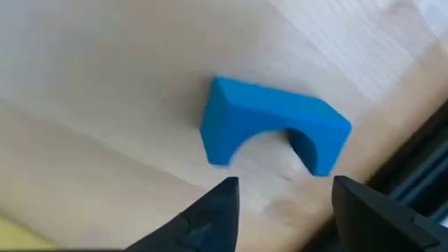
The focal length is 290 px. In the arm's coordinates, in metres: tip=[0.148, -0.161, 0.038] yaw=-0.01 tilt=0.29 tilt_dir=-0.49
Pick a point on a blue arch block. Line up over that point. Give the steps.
Blue arch block: at (270, 123)
Where the gripper would land: (250, 134)
Gap right in the picture ≈ 0.001 m
Gap up in the picture ≈ 0.018 m
Picture right, in the arm's axes = (cos(yaw), sin(yaw)) = (cos(-0.01), sin(-0.01)) = (1.000, -0.010)
Picture up, in the arm's axes = (-sin(yaw), cos(yaw)) = (0.010, 1.000)
Move = gap right × picture right + gap up × picture up = 0.001 × (1.000, -0.010) + 0.018 × (0.010, 1.000) = (0.001, 0.018) m
Goal = tip + move = (0.148, -0.161) + (0.001, 0.018) = (0.149, -0.143) m
Length of the move = √(0.001² + 0.018²) = 0.018 m
Lined up to begin with (within 0.02 m)? 0.018 < 0.02, so yes
